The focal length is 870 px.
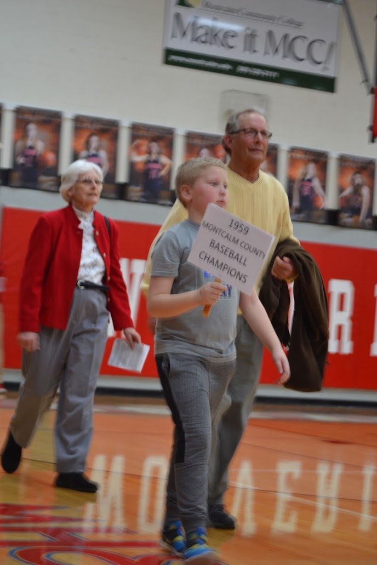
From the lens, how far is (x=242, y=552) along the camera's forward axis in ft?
10.9

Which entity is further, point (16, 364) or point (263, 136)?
point (16, 364)

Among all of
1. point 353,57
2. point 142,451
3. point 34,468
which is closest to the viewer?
point 34,468

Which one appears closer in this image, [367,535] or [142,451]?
[367,535]

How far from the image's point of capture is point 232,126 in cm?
395

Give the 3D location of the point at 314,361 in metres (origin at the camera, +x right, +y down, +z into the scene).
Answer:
(0.58, 0.37, 3.99)

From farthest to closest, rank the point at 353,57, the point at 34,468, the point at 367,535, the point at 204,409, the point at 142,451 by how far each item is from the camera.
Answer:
the point at 353,57, the point at 142,451, the point at 34,468, the point at 367,535, the point at 204,409

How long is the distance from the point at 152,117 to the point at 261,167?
1582 mm

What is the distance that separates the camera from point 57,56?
10.7 metres

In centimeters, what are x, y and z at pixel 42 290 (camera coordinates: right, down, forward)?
(-78, 4, 462)

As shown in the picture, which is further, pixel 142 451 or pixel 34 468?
pixel 142 451

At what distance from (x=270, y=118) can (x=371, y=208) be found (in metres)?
2.00

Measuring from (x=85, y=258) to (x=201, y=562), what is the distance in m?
2.24

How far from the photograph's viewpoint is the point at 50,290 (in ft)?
15.1

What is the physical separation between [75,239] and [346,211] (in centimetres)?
803

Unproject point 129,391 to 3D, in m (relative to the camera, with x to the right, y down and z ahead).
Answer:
(-0.74, 1.36, 10.80)

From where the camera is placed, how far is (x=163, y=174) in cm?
1116

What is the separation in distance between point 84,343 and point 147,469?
110 centimetres

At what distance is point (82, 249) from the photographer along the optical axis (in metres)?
4.70

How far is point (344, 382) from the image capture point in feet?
38.1

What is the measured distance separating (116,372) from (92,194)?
6.07 meters

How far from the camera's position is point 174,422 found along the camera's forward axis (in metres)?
3.09

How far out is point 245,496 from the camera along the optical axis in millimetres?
4613
